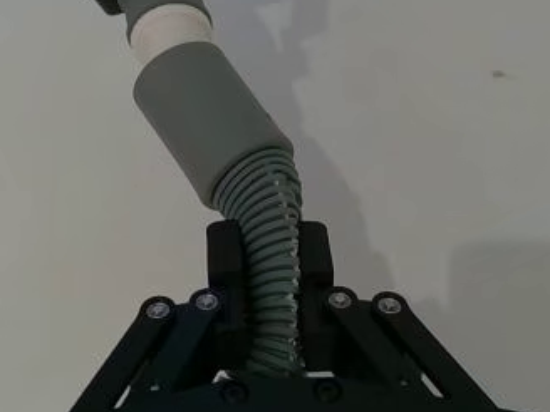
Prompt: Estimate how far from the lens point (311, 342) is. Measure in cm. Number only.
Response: 15

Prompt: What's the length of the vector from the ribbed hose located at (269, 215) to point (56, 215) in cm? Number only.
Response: 19

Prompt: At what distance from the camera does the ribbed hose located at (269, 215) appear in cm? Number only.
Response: 17

